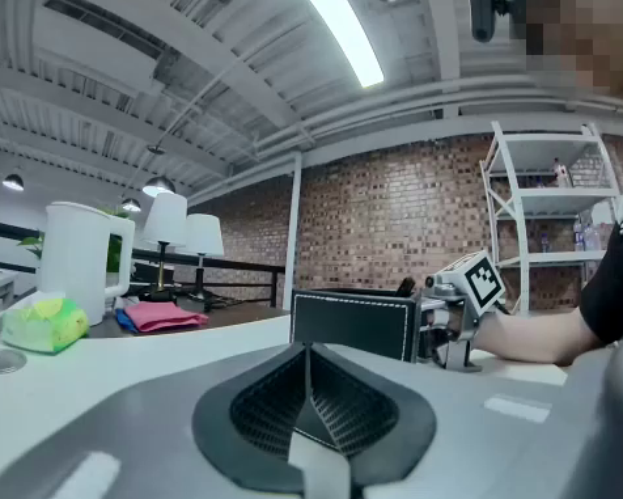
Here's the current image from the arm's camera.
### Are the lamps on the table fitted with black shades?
No, they're white.

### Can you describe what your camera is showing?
A white tabletop holds a white pitcher, a green and yellow packet and a black box with pale stitching, with a person's arm and a device bearing a black-and-white marker on the right, and lamps, a brick wall and white shelves behind.

### Tell me by how much pixel (x=351, y=155) is farther from the camera than the holder located at (x=351, y=324).
2.10 metres

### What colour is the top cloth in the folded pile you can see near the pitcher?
Pink.

